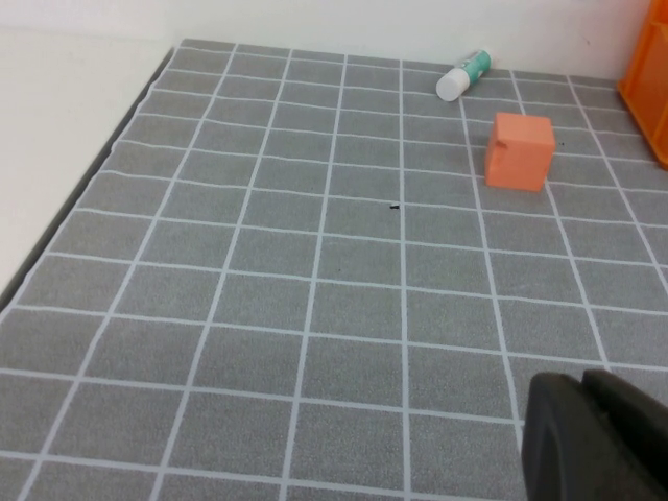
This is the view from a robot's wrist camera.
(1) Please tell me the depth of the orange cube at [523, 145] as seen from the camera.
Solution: about 41.1 centimetres
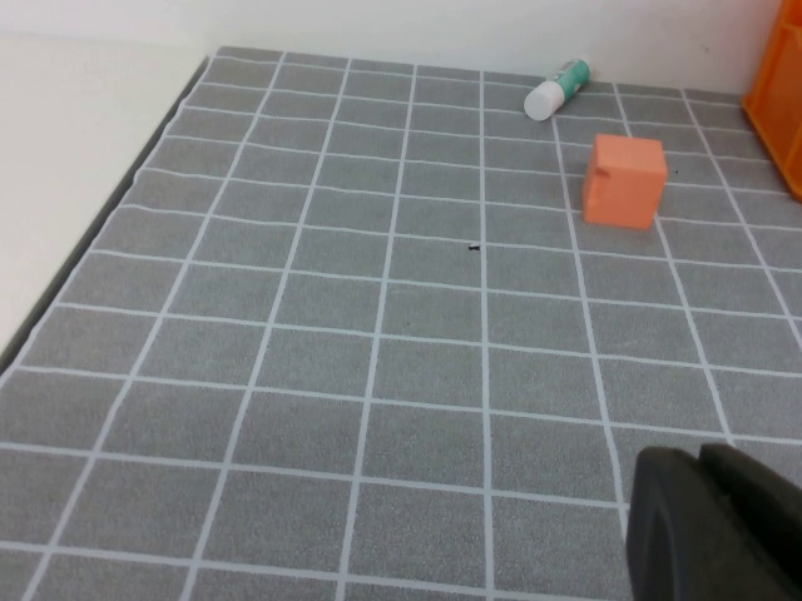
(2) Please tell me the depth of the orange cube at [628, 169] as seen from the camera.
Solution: about 40.9 centimetres
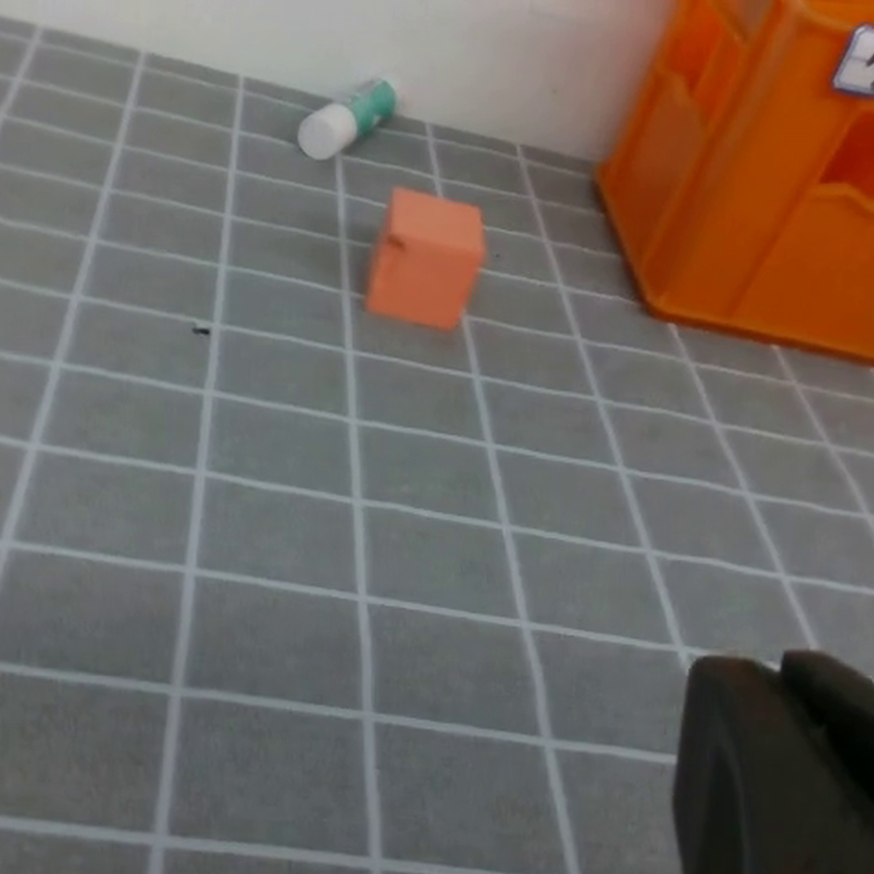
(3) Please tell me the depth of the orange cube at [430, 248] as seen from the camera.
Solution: about 41.7 centimetres
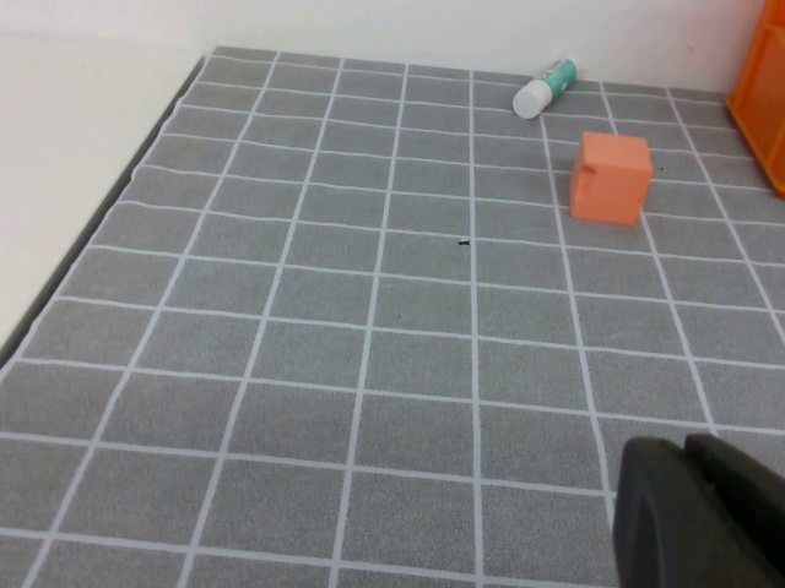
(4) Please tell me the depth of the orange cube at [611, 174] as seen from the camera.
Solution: about 41.4 centimetres
